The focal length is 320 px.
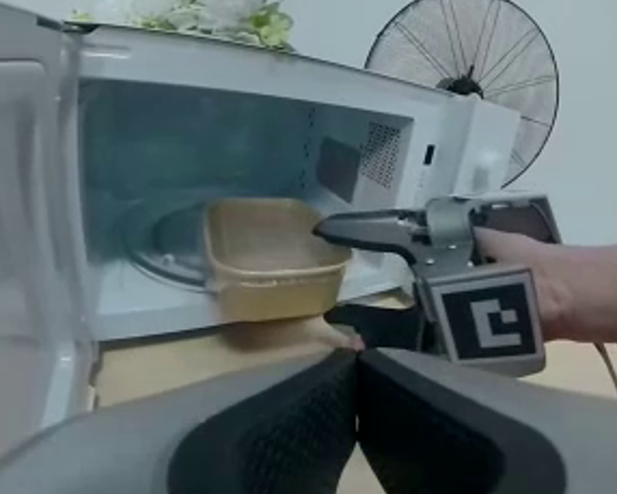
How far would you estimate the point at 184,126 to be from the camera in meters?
0.44

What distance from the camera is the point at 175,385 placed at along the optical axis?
0.864ft

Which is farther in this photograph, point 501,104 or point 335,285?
point 501,104

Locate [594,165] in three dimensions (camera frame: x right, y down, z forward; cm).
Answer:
(137.4, -35.6, 118.8)

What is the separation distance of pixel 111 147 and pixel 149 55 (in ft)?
0.89

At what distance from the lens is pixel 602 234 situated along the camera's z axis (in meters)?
1.28

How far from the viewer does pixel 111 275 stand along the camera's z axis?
294 mm

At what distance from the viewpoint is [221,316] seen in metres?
0.30

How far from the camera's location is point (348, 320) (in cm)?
24.8

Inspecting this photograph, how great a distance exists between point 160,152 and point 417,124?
34.9cm

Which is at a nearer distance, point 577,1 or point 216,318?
point 216,318

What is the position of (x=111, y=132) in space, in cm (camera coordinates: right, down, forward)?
(-26.3, -14.1, 38.7)

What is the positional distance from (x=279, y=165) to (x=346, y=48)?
1.33m

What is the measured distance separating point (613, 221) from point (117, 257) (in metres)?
1.96

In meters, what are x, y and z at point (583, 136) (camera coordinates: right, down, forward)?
(1.300, -0.489, 1.164)

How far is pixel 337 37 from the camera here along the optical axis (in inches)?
58.27

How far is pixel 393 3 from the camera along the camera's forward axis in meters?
1.30

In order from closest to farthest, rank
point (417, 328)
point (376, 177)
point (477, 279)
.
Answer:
point (477, 279) < point (417, 328) < point (376, 177)

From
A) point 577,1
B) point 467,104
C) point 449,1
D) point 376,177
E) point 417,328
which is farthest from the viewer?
point 577,1

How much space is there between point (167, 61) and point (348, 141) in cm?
26.6

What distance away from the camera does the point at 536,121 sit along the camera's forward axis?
99.3 cm

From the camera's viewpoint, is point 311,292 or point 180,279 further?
point 180,279
